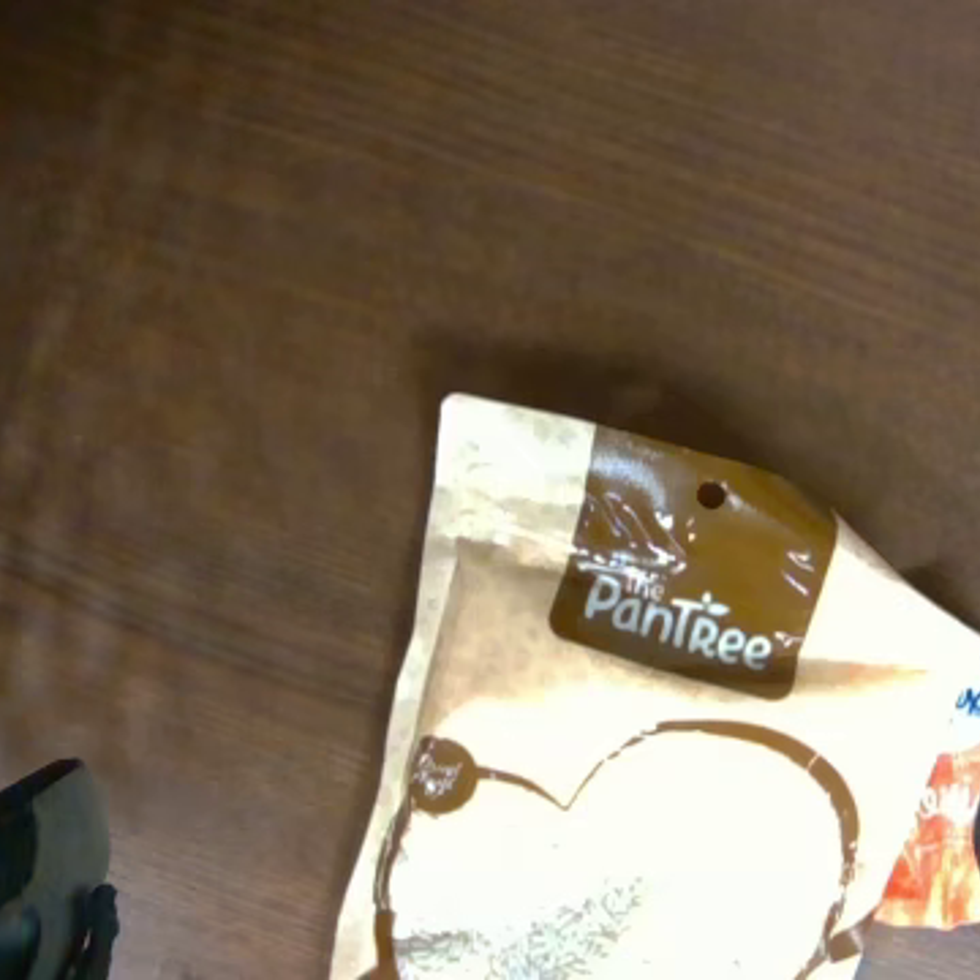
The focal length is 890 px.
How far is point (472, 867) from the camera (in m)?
0.26
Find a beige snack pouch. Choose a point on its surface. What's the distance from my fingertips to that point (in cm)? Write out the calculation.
Where the fingertips would meet: pixel (538, 805), depth ≈ 9.5 cm
Beige snack pouch: pixel (681, 676), depth ≈ 24.5 cm
Ahead = object depth − fingertip depth = 24.5 − 9.5 = 15.0 cm
Right of the fingertips ≈ 3.8 cm
Down from the fingertips ≈ 1.7 cm
Total distance = √(ahead² + right² + down²) = √(15.0² + 3.8² + 1.7²) = 15.6 cm
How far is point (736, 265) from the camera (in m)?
0.27
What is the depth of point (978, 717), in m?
0.24
